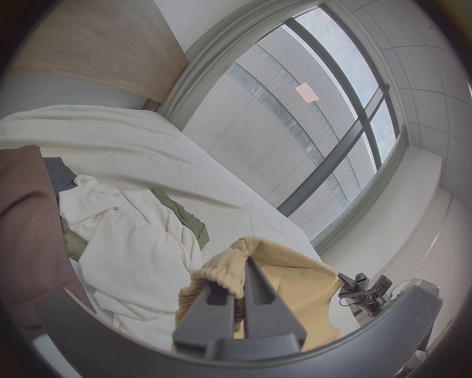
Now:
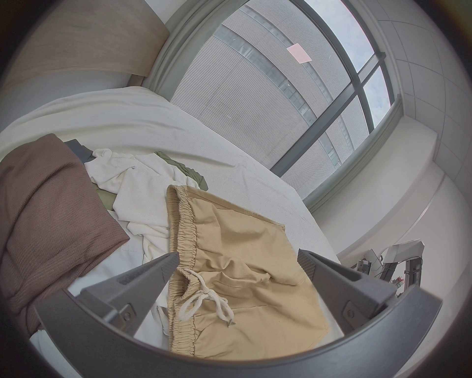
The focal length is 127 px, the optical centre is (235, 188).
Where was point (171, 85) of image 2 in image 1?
[184, 116]
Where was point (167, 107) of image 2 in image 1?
[177, 137]
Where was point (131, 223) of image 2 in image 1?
[99, 292]
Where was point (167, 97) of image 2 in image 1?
[179, 127]
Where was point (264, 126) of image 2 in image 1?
[272, 165]
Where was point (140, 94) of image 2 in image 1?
[151, 119]
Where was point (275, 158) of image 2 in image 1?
[283, 198]
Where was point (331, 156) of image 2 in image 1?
[340, 195]
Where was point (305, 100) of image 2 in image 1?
[311, 138]
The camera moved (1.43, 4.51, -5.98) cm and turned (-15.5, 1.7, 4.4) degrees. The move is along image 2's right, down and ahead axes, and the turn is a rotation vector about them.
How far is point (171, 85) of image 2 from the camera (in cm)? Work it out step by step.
In image 1: (184, 116)
Lens distortion: too large to triangulate
Depth ≈ 73.5 cm
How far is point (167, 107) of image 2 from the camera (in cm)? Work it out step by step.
In image 1: (177, 137)
Lens distortion: too large to triangulate
Depth ≈ 67.0 cm
